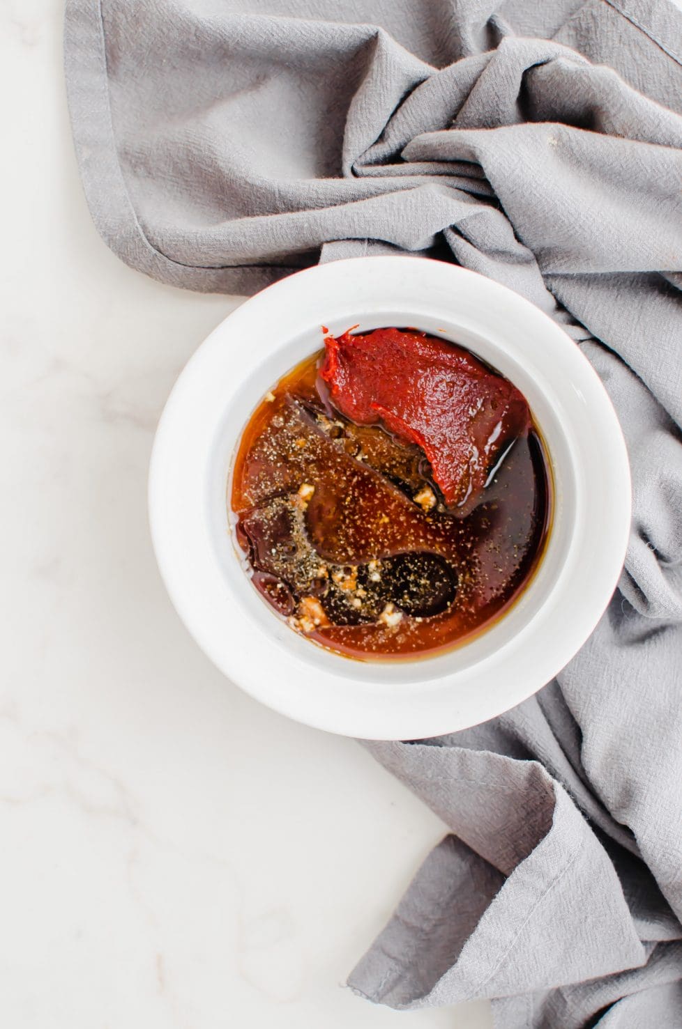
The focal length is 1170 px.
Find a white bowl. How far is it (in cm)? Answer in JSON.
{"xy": [220, 562], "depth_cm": 38.6}
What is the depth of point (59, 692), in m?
0.45
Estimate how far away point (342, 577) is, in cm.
39.5
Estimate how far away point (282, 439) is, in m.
0.40
